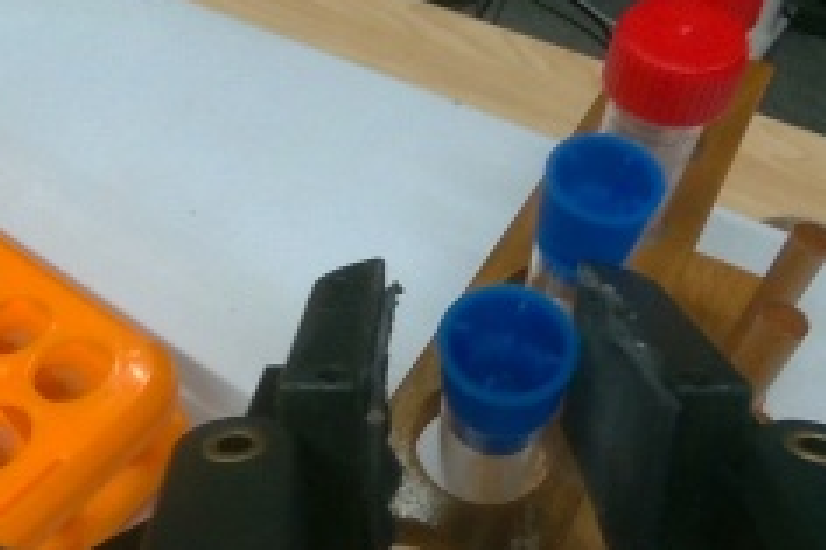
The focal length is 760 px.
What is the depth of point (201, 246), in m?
0.267
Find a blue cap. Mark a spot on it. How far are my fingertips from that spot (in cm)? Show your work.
Where the fingertips would meet: at (464, 344), depth ≈ 11.2 cm
Blue cap: at (505, 334), depth ≈ 8.0 cm
Forward = object depth - fingertip depth = 8.0 - 11.2 = -3.2 cm
Right of the fingertips ≈ 0.2 cm
Down from the fingertips ≈ -0.3 cm
Distance = sqrt(forward^2 + right^2 + down^2) = sqrt((-3.2)^2 + 0.2^2 + (-0.3)^2) = 3.2 cm
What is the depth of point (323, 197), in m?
0.283
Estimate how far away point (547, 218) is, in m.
0.093
